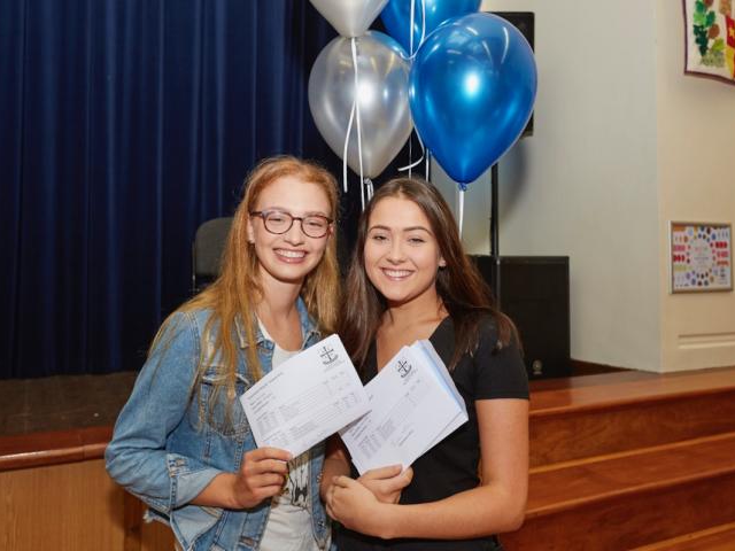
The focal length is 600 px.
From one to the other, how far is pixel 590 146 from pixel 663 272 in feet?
2.58

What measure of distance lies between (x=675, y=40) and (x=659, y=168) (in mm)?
677

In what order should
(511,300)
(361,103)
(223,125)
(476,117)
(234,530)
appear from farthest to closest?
(223,125) → (511,300) → (361,103) → (476,117) → (234,530)

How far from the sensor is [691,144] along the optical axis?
10.1 feet

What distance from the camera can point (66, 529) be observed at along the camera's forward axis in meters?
1.54

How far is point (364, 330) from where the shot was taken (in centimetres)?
114

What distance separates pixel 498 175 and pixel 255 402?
10.5 ft

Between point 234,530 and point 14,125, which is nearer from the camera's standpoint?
point 234,530

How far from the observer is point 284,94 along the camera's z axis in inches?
145

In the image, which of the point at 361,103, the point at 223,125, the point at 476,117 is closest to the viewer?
the point at 476,117

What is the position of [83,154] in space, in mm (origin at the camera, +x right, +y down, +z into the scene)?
(-1516, -646, 3155)

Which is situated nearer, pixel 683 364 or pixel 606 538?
pixel 606 538

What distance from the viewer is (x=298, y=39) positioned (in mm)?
3725

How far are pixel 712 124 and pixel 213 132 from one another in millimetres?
2741

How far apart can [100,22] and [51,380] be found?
192cm

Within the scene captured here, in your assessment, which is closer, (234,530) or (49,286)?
(234,530)

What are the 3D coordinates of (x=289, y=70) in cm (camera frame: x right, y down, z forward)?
(-48, -128, 371)

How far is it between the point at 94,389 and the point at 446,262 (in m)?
2.27

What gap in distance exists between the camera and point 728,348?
3207 mm

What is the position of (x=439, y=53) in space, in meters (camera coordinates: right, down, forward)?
(0.22, -0.68, 1.85)

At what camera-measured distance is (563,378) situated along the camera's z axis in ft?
9.44

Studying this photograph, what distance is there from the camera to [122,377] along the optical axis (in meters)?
3.15

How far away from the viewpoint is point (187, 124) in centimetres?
341
